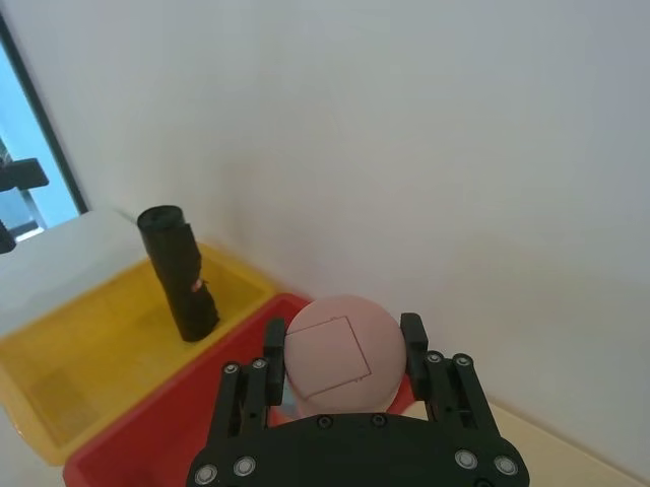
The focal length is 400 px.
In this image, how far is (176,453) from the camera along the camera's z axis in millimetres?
344

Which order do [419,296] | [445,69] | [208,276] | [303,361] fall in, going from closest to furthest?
1. [303,361]
2. [445,69]
3. [419,296]
4. [208,276]

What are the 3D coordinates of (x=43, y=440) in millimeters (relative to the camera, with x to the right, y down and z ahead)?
(-214, 151, 304)

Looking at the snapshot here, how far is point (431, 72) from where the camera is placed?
0.198m

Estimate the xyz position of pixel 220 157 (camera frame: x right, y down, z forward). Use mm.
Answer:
(-98, -83, 386)

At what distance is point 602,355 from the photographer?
8.20 inches

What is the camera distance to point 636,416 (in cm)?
21.1

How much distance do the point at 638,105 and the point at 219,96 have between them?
11.39 inches

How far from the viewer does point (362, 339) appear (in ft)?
0.510

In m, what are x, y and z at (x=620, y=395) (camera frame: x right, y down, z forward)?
(0.159, 0.081, 0.211)

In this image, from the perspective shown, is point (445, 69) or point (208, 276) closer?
point (445, 69)

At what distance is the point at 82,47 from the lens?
0.466 metres

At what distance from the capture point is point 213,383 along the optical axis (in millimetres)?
357

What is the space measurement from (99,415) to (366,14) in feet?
1.347

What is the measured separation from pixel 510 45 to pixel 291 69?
0.137 metres

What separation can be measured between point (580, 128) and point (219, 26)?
9.76 inches

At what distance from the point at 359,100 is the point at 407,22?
0.051 m

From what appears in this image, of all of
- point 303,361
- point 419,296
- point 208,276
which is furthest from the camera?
point 208,276

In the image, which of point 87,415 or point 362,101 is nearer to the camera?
point 362,101

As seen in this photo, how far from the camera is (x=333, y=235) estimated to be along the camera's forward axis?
32.1 cm

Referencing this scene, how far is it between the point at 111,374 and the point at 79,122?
1.268 ft

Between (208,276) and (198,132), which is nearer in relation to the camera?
(198,132)

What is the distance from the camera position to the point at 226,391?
13.5cm
